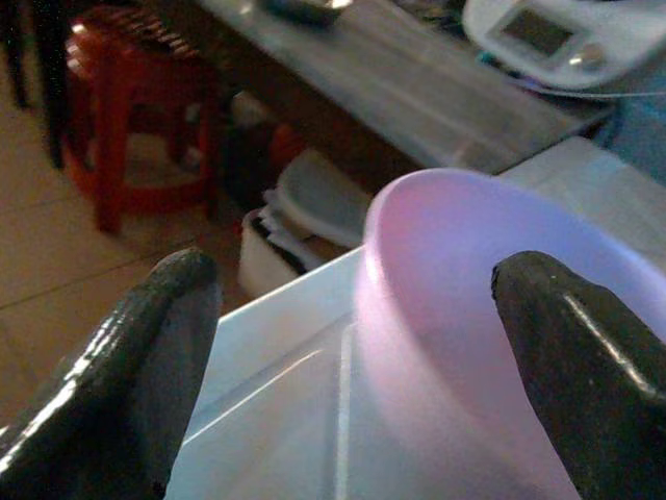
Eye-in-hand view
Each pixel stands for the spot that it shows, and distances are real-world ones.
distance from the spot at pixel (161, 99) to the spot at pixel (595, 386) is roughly 0.988 m
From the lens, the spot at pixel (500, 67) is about 0.642 m away.
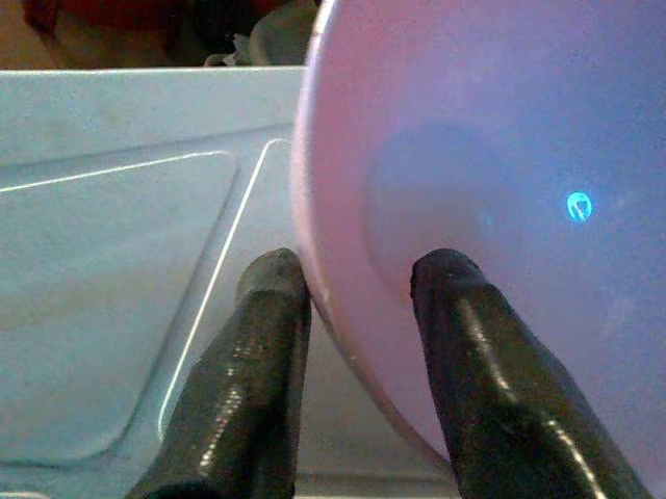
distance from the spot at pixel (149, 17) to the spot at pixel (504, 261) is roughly 1.104 m
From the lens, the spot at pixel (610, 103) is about 0.134 m away.
